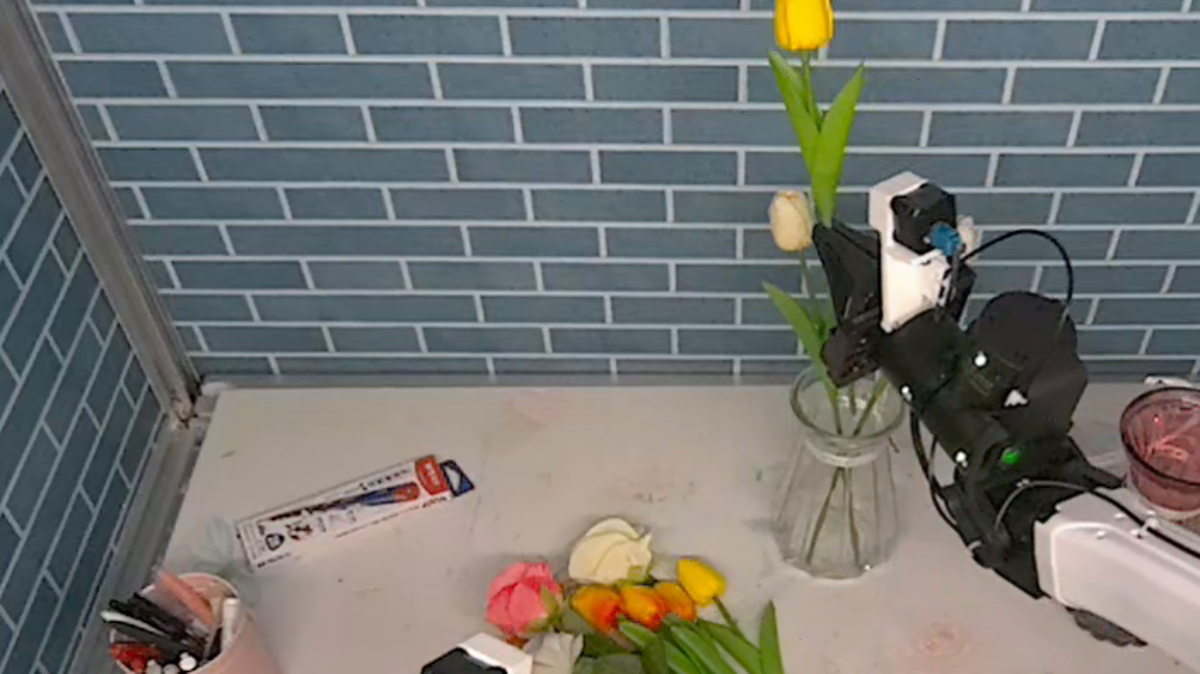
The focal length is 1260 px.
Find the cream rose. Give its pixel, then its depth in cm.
(608, 541), 105.4 cm
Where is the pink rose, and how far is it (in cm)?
(518, 596), 99.7 cm
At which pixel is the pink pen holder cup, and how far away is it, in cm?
(197, 657), 89.6 cm
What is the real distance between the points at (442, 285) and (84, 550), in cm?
39.4
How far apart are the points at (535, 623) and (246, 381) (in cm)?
47.1
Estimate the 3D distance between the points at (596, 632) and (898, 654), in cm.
25.1
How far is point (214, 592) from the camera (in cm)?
95.2
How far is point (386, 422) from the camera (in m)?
1.216
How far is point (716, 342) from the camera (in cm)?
123.3
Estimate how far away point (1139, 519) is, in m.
0.683
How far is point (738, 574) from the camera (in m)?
1.092
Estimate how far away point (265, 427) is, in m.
1.211
